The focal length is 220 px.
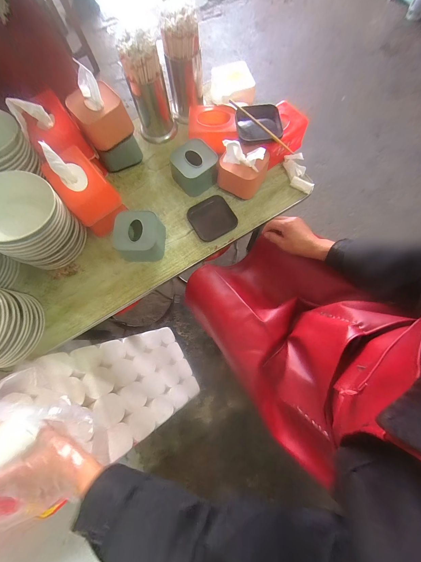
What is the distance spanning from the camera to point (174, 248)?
60.0 cm

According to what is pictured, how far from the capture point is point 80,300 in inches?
22.30

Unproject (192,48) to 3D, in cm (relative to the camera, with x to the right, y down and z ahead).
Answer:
(-4.4, -57.9, 54.6)

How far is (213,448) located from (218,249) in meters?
0.810

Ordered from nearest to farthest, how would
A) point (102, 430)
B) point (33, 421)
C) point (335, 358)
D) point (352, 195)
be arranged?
point (335, 358), point (33, 421), point (102, 430), point (352, 195)

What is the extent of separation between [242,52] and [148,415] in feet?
6.551

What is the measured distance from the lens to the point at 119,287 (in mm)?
575

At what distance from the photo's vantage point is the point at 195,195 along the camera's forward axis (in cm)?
64.7

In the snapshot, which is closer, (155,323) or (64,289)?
(64,289)

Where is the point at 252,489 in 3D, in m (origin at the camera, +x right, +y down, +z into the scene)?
(0.158, 0.785, 0.815)

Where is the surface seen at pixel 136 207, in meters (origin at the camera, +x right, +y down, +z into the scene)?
(-0.218, -0.217, 0.642)

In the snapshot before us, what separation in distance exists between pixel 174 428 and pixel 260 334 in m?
0.693

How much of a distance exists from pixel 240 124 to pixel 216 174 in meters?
0.157

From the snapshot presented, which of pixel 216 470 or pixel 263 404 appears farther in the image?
pixel 216 470

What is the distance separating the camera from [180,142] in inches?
27.57

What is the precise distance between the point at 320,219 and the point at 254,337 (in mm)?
901

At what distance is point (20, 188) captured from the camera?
1.488 feet

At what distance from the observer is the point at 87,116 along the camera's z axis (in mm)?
509

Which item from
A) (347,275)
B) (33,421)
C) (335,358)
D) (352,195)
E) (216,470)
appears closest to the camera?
(335,358)

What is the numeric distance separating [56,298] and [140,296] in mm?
217

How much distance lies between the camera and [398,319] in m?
0.359

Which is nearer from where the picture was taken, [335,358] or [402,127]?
[335,358]

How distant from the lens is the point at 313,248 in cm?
49.9
